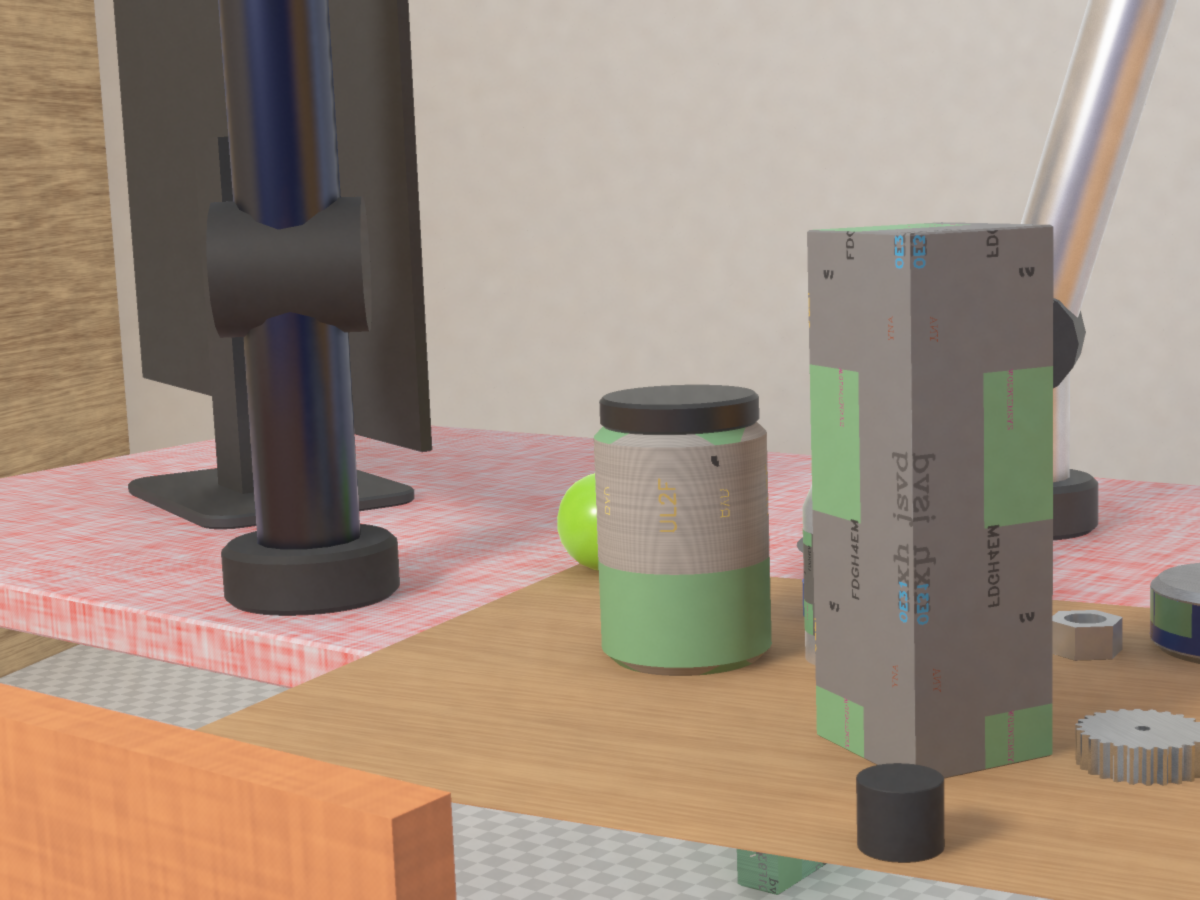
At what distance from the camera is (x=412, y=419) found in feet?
3.829

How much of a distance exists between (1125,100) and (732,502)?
1.416 feet

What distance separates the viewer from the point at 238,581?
1045mm

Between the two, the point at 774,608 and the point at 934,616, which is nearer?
the point at 934,616

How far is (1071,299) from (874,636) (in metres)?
0.485

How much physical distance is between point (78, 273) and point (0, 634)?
2.676 feet

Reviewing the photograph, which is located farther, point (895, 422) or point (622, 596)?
point (622, 596)

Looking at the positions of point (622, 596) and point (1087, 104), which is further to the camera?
point (1087, 104)

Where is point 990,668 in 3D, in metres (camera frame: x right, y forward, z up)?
(0.157, 0.728, -0.088)

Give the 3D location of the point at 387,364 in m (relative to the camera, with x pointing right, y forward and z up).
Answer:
(-0.140, 1.191, 0.056)

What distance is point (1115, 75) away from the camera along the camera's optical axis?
1111 mm

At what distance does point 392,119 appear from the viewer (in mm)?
1142

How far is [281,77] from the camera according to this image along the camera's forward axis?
100.2 centimetres

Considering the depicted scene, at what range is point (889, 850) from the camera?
0.642 metres

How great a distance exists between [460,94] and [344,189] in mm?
2616

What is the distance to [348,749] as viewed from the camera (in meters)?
0.791

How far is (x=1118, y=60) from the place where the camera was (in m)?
1.109
